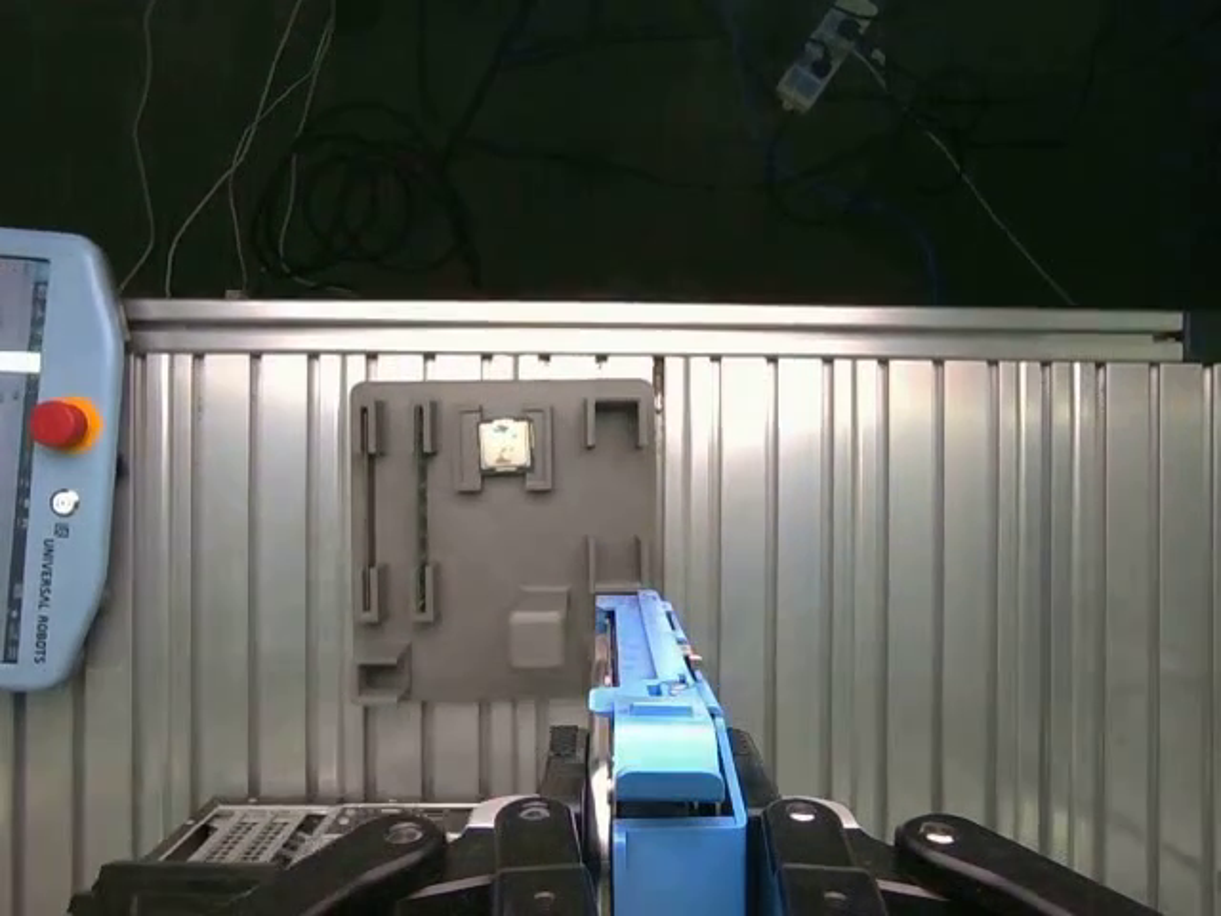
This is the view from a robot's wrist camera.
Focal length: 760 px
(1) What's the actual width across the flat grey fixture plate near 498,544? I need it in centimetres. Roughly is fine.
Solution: Maybe 20 cm.
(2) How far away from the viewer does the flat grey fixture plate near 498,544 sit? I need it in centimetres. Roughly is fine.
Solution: I'd estimate 52 cm.
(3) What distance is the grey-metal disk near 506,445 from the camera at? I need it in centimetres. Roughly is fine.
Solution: Somewhere near 50 cm.
